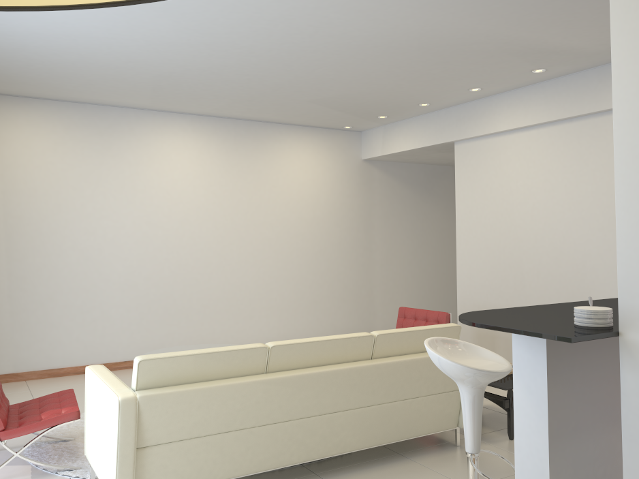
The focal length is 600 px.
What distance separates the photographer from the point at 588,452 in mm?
2786

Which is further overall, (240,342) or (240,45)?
(240,342)

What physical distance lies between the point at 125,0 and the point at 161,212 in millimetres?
7461

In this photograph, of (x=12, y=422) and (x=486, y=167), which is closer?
(x=12, y=422)

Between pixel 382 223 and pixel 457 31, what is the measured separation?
4854 mm

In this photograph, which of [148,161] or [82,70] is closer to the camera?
[82,70]

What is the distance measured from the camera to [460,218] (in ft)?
24.5

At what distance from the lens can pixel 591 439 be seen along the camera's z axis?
2.80 metres

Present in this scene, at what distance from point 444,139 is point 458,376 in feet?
16.5

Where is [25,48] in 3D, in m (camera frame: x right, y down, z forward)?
(-2.50, -1.63, 5.08)

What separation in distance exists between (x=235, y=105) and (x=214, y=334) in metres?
2.97

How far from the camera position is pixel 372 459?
4318 millimetres

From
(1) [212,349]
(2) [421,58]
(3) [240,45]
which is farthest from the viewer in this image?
(2) [421,58]

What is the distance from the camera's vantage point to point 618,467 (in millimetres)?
2902

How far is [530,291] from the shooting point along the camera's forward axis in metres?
6.57

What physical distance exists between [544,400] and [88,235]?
588 cm

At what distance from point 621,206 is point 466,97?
5081mm

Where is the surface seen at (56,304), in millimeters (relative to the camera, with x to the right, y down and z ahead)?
(-3015, 740, 6989)

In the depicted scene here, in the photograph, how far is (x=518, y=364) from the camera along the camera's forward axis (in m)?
2.78

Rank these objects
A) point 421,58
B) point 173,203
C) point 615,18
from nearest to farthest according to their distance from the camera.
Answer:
point 615,18, point 421,58, point 173,203

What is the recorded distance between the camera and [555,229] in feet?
20.6

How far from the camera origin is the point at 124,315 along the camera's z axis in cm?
737

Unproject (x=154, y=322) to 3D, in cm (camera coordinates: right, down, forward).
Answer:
(-205, 103, 756)
